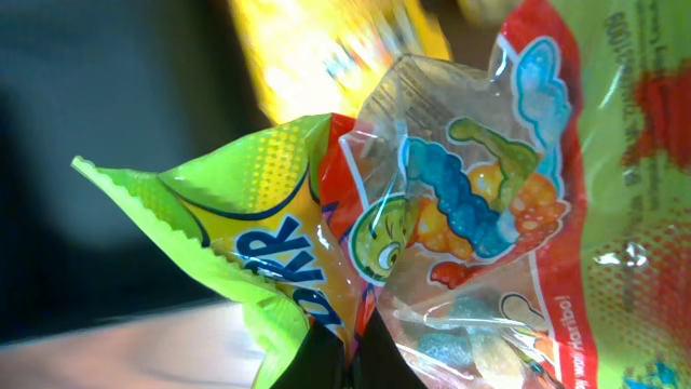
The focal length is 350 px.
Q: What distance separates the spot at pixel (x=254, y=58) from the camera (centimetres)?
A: 20.9
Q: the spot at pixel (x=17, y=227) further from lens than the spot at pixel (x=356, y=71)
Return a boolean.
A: True
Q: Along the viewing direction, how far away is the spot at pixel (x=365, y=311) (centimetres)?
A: 8.0
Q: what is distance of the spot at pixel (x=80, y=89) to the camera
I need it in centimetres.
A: 24.9
